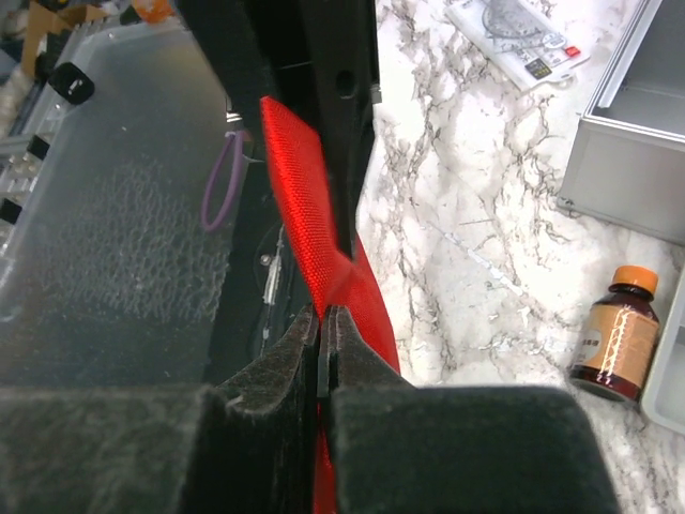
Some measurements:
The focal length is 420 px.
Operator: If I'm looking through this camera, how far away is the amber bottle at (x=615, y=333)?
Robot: 29.4cm
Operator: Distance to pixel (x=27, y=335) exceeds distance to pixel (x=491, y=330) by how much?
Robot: 15.6cm
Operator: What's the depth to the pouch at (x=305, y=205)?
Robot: 13.5cm
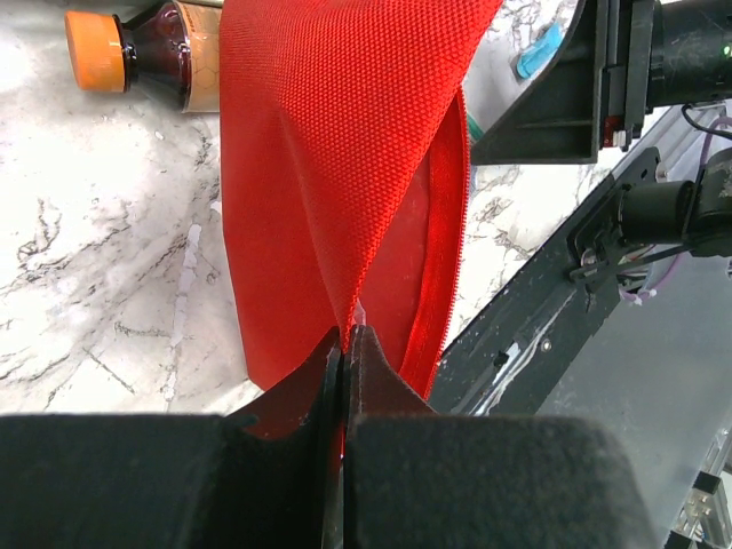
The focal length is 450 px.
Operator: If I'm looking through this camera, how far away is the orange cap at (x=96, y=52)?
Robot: 17.0cm
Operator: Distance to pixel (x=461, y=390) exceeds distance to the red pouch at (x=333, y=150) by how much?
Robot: 24.6cm
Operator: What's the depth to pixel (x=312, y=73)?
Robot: 11.5cm
